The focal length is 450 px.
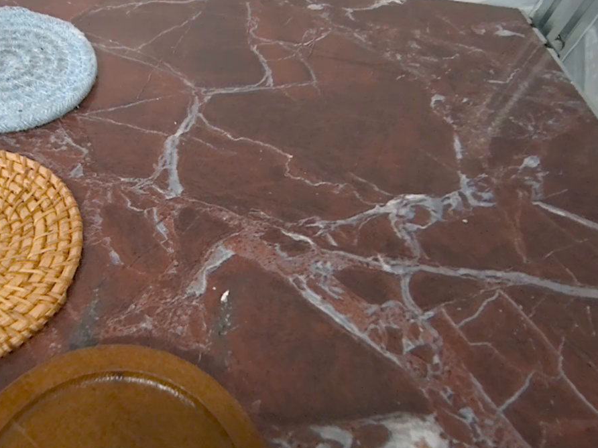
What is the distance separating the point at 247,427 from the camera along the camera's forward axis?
0.506 ft

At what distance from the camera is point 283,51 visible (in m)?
0.313

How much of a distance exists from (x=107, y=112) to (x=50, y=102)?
0.101 feet

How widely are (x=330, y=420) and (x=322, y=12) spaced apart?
282mm

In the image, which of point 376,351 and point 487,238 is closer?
point 376,351

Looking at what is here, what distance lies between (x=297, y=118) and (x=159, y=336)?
0.502 feet

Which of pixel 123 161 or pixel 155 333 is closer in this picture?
pixel 155 333

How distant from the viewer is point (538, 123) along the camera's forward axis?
1.086 feet

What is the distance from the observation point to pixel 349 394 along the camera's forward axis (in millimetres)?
185

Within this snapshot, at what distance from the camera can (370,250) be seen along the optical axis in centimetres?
23.1

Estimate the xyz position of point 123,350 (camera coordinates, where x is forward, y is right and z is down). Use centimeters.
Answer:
(15.4, -6.3, 4.3)

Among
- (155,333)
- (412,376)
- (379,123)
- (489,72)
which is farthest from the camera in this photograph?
(489,72)

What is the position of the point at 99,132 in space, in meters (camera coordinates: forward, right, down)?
(0.227, -0.108, -0.046)

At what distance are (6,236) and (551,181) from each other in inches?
11.49

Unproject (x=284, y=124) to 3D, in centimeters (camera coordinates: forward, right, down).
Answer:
(26.9, -1.1, -5.4)

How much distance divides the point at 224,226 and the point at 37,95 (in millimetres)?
126

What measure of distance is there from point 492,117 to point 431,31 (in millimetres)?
92

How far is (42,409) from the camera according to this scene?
13.6cm

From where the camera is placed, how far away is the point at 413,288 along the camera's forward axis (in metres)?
0.224

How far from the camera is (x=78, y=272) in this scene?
0.581 ft

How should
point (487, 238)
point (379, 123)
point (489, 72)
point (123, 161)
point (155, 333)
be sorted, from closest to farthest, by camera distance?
point (155, 333)
point (123, 161)
point (487, 238)
point (379, 123)
point (489, 72)

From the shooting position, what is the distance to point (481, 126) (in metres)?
0.315
